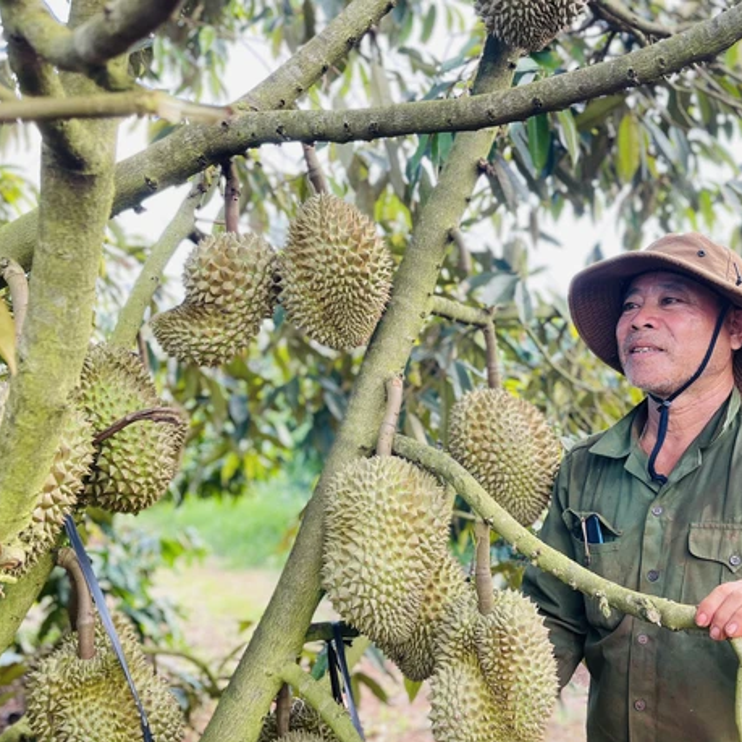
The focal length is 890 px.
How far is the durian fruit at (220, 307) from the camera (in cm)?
149.3
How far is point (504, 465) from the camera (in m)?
1.581
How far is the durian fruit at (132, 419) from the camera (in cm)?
138.4
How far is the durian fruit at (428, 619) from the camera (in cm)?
145.1
